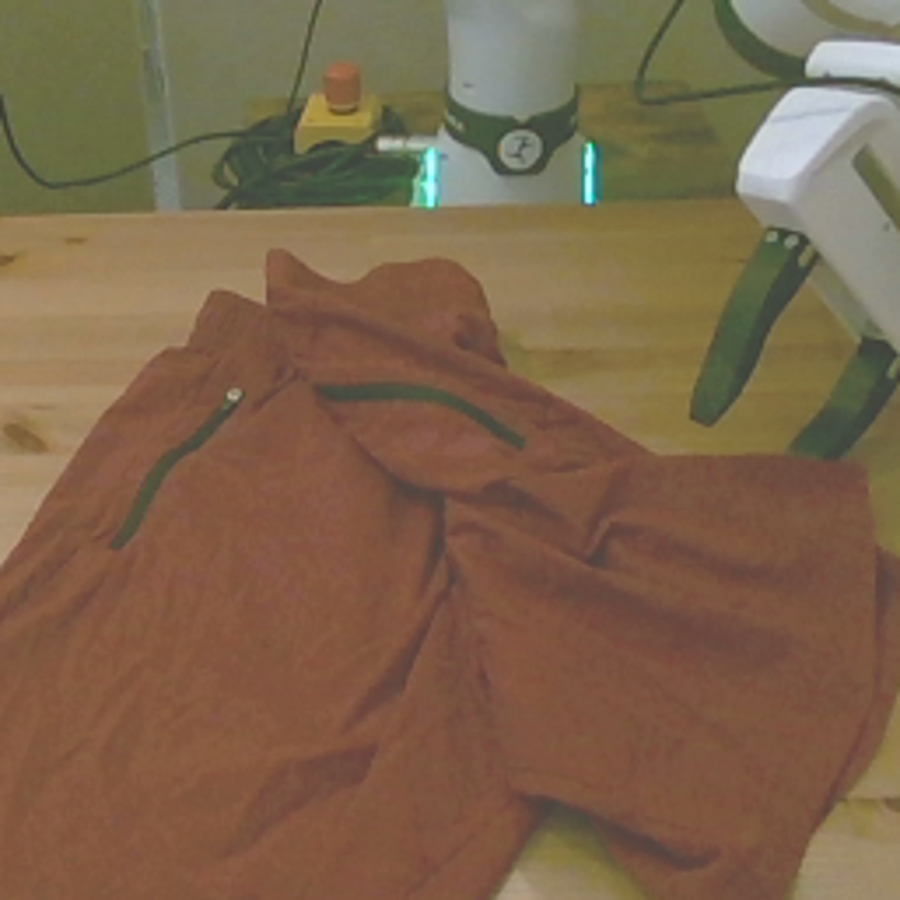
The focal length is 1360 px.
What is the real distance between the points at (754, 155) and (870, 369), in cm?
14.5
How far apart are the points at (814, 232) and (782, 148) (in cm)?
4.5
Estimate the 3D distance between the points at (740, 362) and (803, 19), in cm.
21.1
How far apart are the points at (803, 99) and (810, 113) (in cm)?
1.3
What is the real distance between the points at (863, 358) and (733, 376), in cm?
11.1
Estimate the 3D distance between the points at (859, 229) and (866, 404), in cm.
10.2
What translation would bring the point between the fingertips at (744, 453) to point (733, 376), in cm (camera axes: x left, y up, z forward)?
1.6, 4.0, -3.4
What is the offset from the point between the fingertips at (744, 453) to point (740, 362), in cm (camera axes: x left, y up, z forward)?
1.3, 4.7, -3.4
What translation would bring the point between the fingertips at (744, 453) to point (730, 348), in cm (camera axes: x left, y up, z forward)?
1.5, 5.3, -2.6
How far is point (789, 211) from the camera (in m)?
0.644
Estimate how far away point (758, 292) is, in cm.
65.6
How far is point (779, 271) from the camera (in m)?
0.651
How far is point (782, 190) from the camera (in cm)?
63.1
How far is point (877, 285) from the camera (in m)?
0.676
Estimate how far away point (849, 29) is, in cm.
72.5
